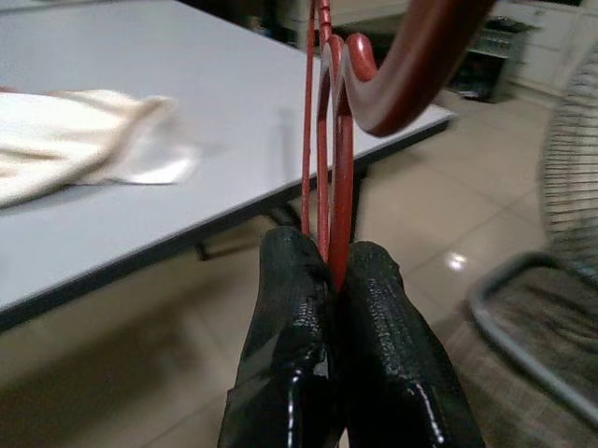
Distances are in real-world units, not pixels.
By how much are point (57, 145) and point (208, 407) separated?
0.762m

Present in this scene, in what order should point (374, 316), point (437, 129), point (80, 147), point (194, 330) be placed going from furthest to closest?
1. point (194, 330)
2. point (437, 129)
3. point (80, 147)
4. point (374, 316)

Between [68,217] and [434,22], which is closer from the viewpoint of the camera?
[434,22]

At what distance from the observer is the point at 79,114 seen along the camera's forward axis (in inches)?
11.20

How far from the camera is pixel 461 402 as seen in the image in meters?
0.057

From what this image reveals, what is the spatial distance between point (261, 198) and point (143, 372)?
82.0 centimetres

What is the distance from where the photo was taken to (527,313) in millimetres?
560

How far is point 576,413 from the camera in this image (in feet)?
1.506

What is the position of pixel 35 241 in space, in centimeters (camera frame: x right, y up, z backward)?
(-15.3, -1.1, -21.6)

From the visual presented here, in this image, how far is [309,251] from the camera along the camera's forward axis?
0.260 ft

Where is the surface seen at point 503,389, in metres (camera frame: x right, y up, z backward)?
(0.272, -0.224, -0.497)

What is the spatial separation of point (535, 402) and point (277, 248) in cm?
55.1

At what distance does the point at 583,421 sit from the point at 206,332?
779 millimetres

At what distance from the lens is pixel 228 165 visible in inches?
11.05

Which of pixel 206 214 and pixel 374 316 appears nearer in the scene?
pixel 374 316

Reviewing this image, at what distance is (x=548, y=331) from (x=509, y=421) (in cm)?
14.2

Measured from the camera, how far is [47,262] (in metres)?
0.205

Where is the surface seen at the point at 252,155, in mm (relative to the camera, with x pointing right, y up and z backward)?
(-36, 52, -293)

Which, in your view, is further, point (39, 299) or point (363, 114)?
point (39, 299)

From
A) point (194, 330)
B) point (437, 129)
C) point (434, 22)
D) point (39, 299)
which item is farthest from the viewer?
point (194, 330)

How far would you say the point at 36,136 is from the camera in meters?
0.263

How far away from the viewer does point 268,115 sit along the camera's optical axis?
344 millimetres

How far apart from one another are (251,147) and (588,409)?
0.504m
